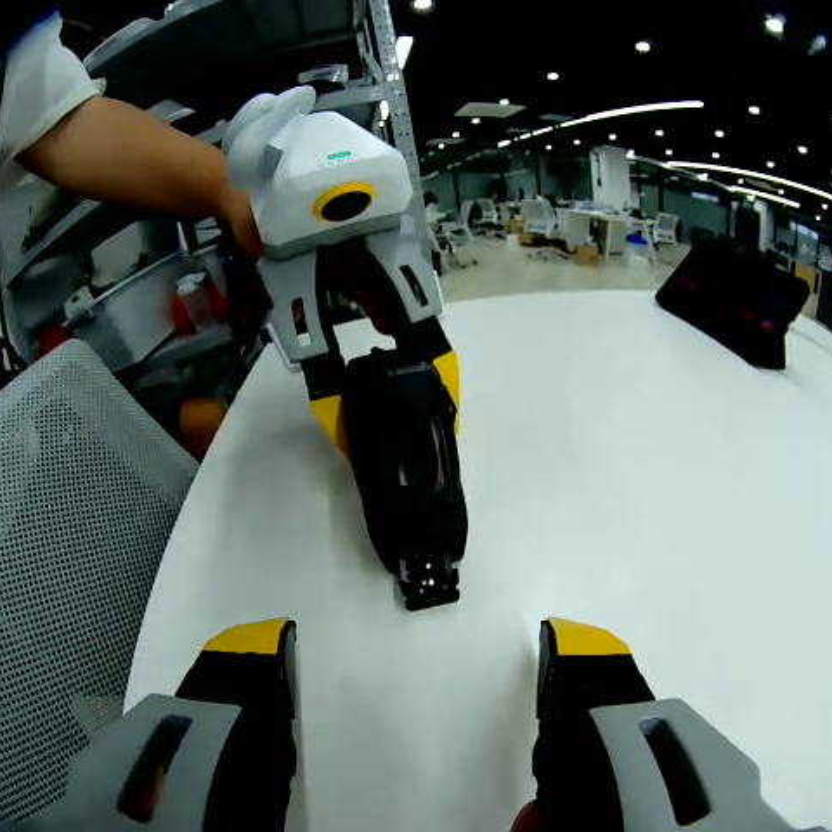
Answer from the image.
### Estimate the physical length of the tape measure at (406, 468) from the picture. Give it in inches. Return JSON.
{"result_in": 4.8}

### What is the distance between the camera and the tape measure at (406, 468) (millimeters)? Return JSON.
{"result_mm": 154}

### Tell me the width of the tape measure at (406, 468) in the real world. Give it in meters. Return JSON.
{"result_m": 0.045}

